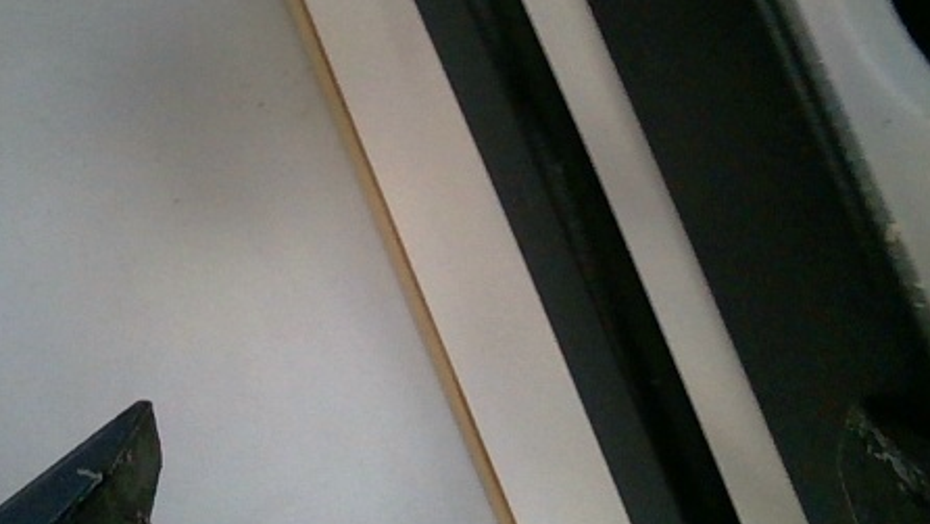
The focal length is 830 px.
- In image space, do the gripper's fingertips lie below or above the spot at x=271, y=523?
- In the 2D image, the gripper's fingertips are above the spot at x=271, y=523.
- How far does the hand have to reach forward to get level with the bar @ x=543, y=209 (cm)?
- The bar @ x=543, y=209 lies ahead of the gripper tips, along the gripper axis, by 0.8 centimetres.
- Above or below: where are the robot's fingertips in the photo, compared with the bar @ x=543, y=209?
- The robot's fingertips appear below the bar @ x=543, y=209 in the photo.
